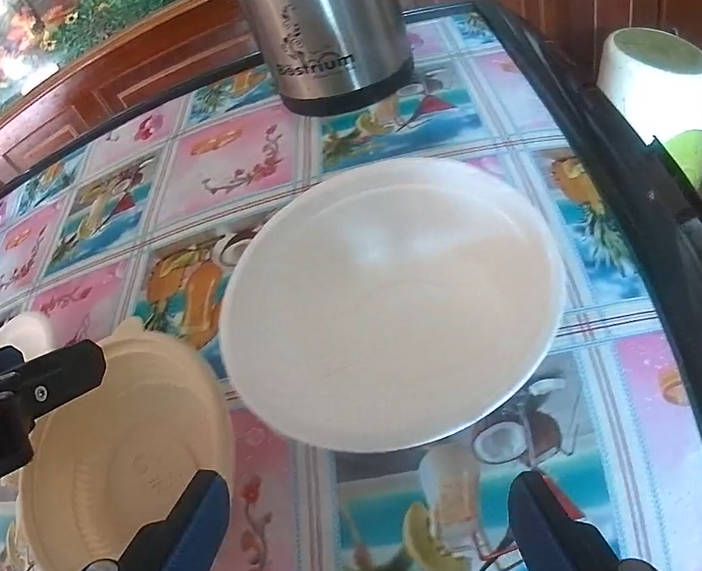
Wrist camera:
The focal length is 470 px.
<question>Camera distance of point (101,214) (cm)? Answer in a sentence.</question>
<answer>From where the picture was taken, point (101,214) is about 40.3 centimetres away.</answer>
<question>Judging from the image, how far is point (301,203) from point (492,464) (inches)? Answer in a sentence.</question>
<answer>The direct distance between point (301,203) and point (492,464) works out to 6.1 inches.</answer>
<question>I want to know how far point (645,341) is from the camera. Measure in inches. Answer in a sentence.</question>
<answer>The z-distance from the camera to point (645,341) is 7.6 inches.</answer>
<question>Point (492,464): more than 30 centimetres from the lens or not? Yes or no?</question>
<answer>No</answer>
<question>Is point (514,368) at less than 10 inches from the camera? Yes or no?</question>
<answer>Yes</answer>
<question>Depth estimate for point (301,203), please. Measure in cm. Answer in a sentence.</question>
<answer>Seen from the camera, point (301,203) lies at a depth of 23.7 centimetres.</answer>
